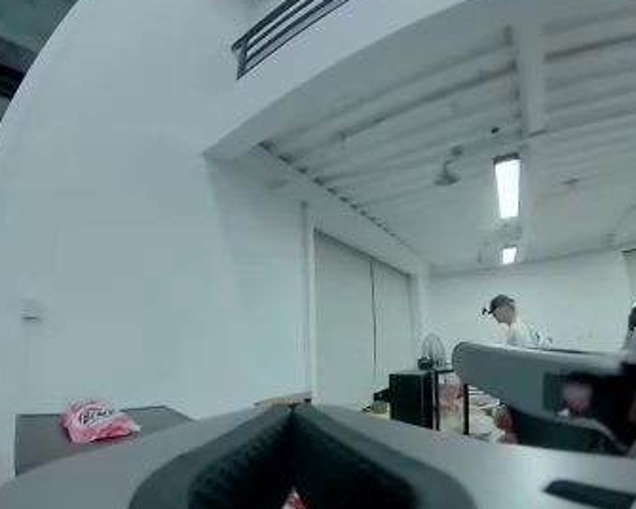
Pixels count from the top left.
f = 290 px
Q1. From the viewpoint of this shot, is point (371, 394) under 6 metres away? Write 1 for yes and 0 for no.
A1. 1

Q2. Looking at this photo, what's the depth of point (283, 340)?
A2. around 2.13 metres

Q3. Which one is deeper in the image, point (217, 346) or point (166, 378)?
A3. point (217, 346)

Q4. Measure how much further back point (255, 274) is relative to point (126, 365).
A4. around 0.84 metres

